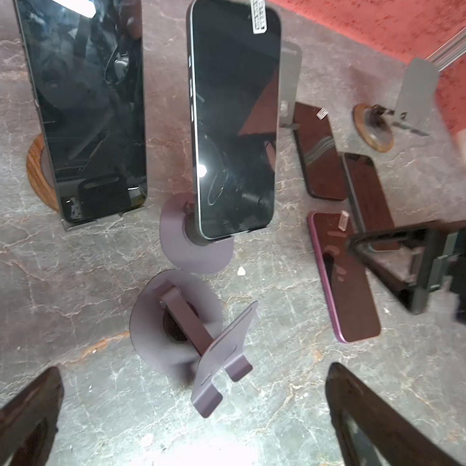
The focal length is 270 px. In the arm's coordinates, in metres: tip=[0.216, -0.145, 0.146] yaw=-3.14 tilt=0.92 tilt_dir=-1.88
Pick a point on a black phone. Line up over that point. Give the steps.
Black phone: pixel (89, 108)
Spot straight below the gripper: (126, 362)
Gap right in the image ≈ -0.052 m
Gap up in the image ≈ 0.148 m
Image right, in the arm's axes = (cos(yaw), sin(yaw)) = (cos(-3.14), sin(-3.14)) = (-1.000, -0.002)
Image up, in the arm's axes = (-sin(yaw), cos(yaw)) = (0.002, -1.000)
Move = gap right × image right + gap up × image up = -0.052 × (-1.000, -0.002) + 0.148 × (0.002, -1.000) = (0.052, -0.148) m
Target = tip + move = (0.216, -0.145) + (0.052, -0.148) = (0.268, -0.293) m
Length of the move = √(0.052² + (-0.148)²) = 0.157 m
Already lined up (within 0.02 m)? 0.157 ≥ 0.02, so no
